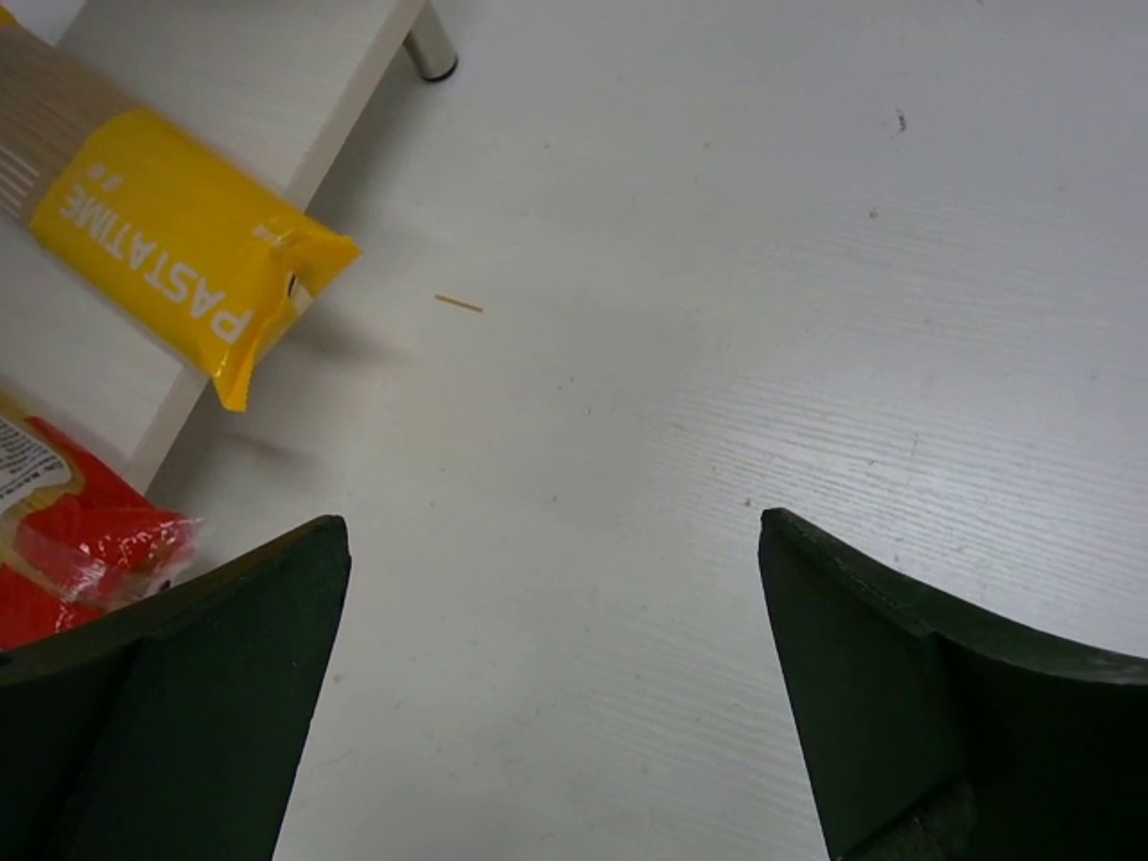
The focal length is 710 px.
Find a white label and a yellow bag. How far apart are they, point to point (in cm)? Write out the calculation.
White label: at (29, 465), depth ≈ 27.6 cm
Yellow bag: at (212, 260), depth ≈ 28.2 cm
Gap across the image ≈ 10.7 cm
Depth gap = 28.2 − 27.6 = 0.6 cm
Distance = √(gap across the image² + depth gap²) = √(10.7² + 0.6²) = 10.7 cm
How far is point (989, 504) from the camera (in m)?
0.294
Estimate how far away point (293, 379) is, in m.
0.380
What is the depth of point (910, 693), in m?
0.082
